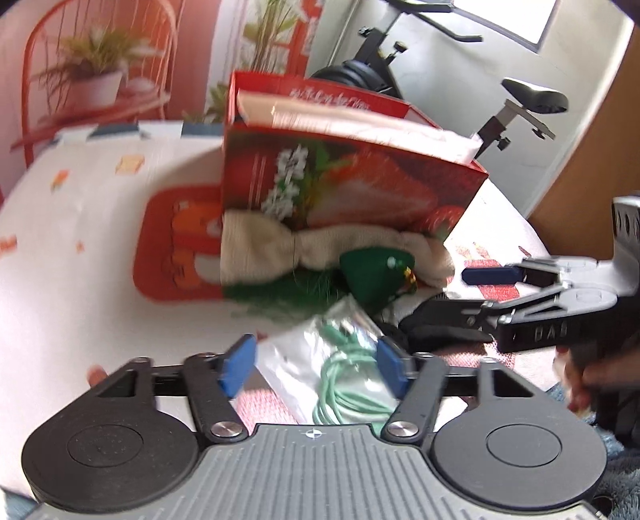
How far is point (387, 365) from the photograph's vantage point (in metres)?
0.114

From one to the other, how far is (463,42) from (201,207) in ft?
4.299

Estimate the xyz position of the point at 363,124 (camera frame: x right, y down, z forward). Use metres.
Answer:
(0.045, -0.136, 0.253)

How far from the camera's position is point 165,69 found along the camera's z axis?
1.935ft

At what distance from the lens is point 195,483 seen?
0.042 meters

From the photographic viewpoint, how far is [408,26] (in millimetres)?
1002

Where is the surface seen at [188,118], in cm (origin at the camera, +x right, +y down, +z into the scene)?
(-37.9, -45.6, 75.9)

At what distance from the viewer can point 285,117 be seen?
0.233 meters

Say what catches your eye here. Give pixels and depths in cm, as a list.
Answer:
- open red box [352, 187]: 29.6 cm
- tabletop [80, 224]: 26.7 cm

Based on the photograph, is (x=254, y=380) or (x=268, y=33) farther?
(x=268, y=33)

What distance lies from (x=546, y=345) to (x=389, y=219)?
0.241 meters

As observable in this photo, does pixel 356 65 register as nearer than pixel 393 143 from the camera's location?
No

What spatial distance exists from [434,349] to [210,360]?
8.57 inches

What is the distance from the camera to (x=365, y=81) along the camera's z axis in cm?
103.0

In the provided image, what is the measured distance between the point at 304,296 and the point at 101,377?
0.650 feet

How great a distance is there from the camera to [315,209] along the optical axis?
0.309 m

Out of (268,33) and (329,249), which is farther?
(268,33)

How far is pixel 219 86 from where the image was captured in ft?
2.447
